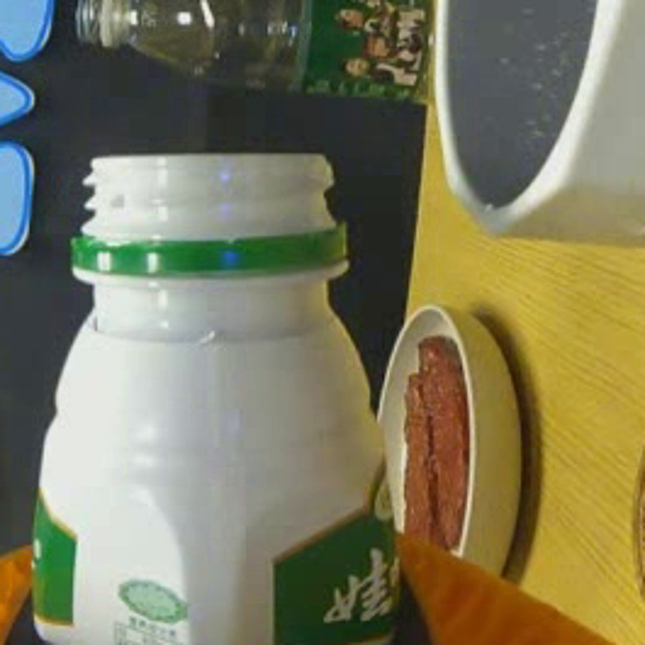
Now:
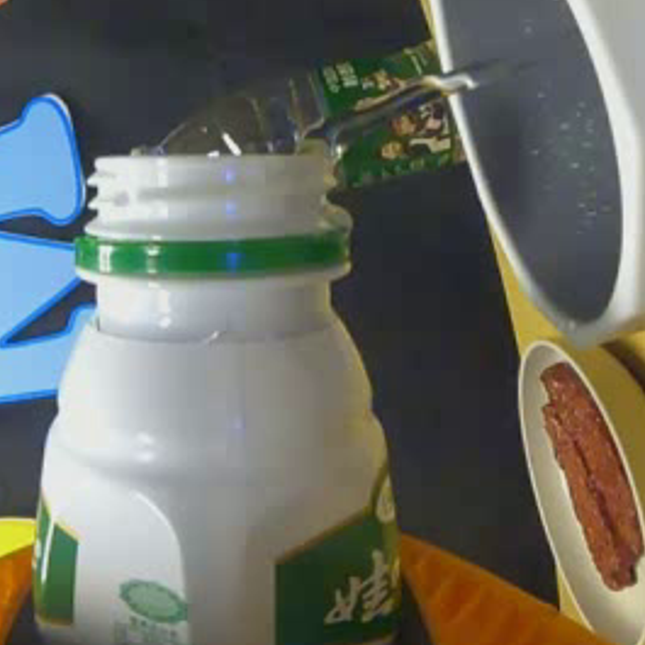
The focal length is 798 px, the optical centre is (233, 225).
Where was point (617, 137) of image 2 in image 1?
[599, 8]
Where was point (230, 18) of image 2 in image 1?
out of view
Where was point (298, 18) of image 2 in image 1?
out of view
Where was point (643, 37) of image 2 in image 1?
out of view
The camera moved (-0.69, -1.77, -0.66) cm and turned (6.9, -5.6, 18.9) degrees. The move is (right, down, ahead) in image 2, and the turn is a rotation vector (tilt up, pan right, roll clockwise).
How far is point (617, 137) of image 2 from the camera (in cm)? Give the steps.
Same point in image 1: (599, 8)
Lens distortion: too large to triangulate
Estimated depth ≈ 7.8 cm
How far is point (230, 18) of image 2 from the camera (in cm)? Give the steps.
Same point in image 1: out of view, so can't triangulate
Estimated depth ≈ 74.7 cm
